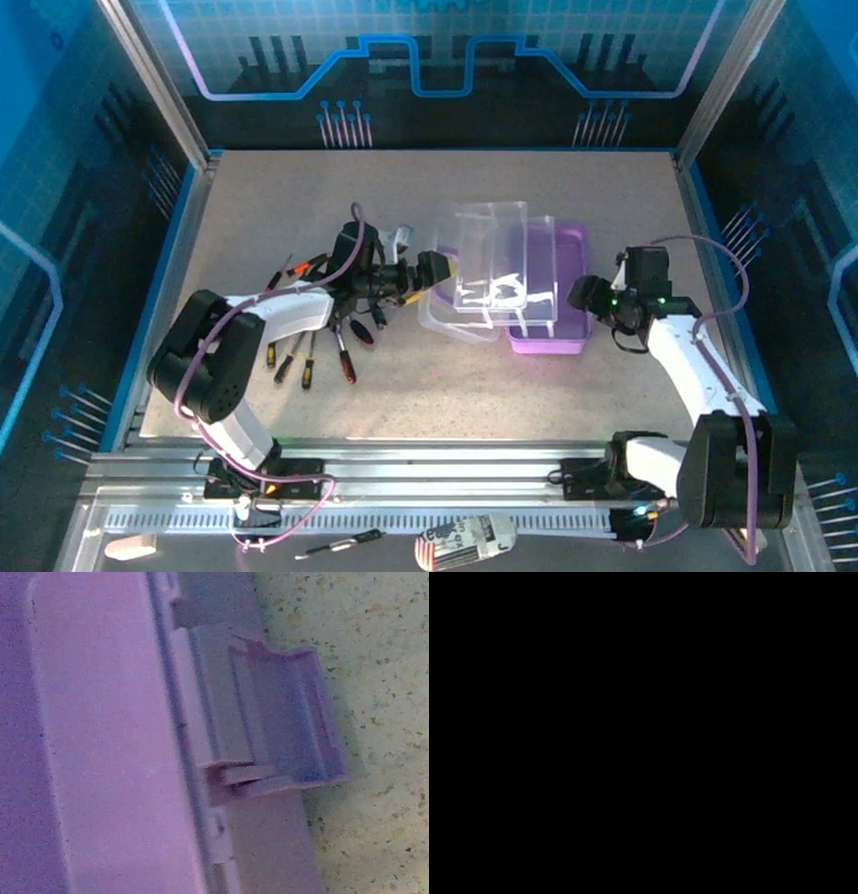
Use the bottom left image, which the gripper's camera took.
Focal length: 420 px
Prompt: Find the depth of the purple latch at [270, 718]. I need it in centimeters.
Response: 14.4 cm

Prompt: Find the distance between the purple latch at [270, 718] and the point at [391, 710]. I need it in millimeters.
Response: 53 mm

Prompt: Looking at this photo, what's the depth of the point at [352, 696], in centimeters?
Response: 16.8 cm

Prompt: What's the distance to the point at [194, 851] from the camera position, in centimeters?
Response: 10.8 cm

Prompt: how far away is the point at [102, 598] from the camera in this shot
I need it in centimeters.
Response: 23.0 cm

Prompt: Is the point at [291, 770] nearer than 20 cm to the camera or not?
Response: yes

